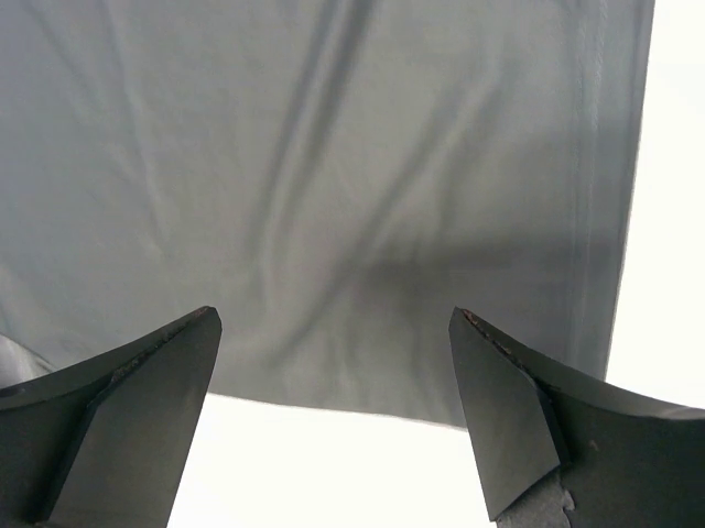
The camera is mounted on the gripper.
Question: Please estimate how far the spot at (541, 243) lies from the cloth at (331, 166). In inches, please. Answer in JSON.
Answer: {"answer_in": 4.3}

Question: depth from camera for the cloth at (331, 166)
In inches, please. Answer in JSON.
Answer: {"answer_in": 8.7}

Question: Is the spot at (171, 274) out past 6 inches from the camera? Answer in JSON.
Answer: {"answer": true}

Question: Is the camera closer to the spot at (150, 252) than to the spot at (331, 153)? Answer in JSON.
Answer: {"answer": false}

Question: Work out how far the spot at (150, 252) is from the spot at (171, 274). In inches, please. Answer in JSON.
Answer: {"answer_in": 0.8}

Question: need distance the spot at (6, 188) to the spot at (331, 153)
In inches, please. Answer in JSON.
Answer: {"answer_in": 10.3}

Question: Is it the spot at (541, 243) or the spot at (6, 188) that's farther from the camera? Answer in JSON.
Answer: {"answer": "spot at (6, 188)"}

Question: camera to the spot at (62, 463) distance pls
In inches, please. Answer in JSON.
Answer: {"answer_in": 2.7}

